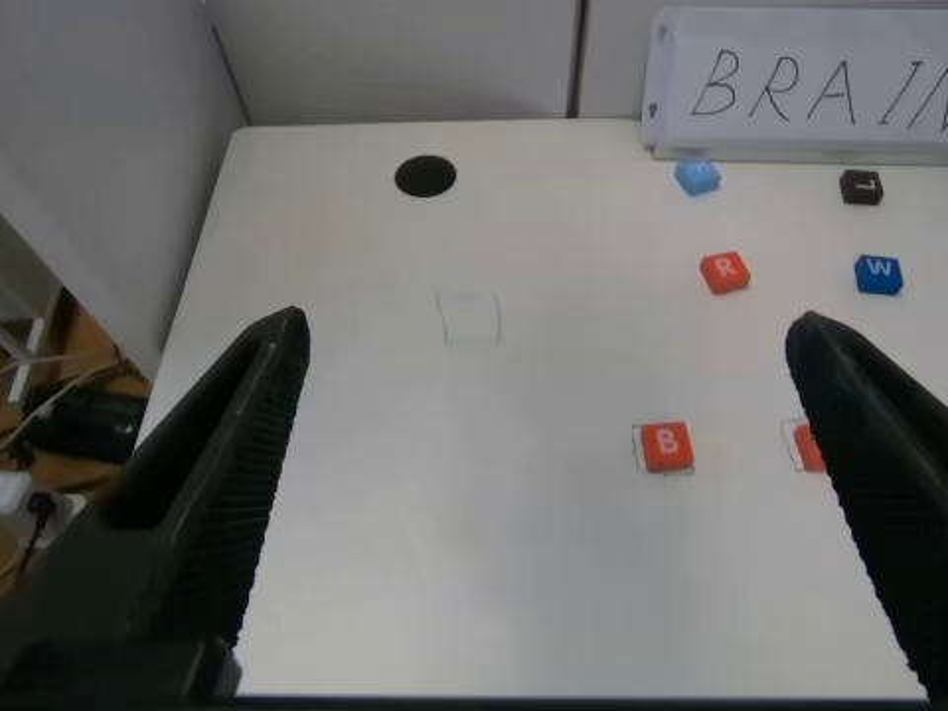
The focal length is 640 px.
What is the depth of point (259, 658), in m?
0.374
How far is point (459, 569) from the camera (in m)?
0.404
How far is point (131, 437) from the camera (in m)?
1.167
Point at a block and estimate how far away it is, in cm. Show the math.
Location: (666, 437)
Edge pixels: (663, 422), (670, 471)
Apparent span = √((670 − 663)² + (471 − 422)²) = 49 px
Real span ≈ 3.4 cm
Depth = focal length × real span / apparent span = 640 × 3.4 / 49 = 44.4 cm
